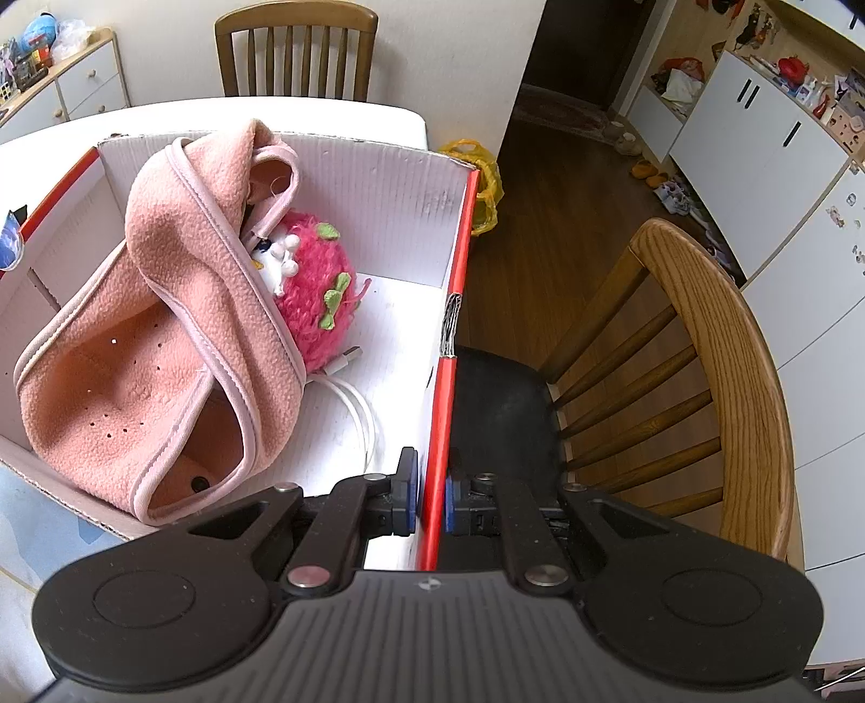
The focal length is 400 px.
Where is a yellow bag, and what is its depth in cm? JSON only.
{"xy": [491, 191], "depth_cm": 114.5}
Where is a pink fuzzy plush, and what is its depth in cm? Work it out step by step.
Location: (323, 259)
Opposite edges: (316, 370), (326, 239)
Apparent span = √((326 − 316)² + (370 − 239)²) = 131 px
True span ≈ 6.6 cm
Depth = focal length × true span / apparent span = 400 × 6.6 / 131 = 20.2 cm
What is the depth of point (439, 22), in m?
0.792
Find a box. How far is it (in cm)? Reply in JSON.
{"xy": [398, 203], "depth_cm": 22.3}
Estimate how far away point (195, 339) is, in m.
0.148
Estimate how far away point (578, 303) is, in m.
1.347
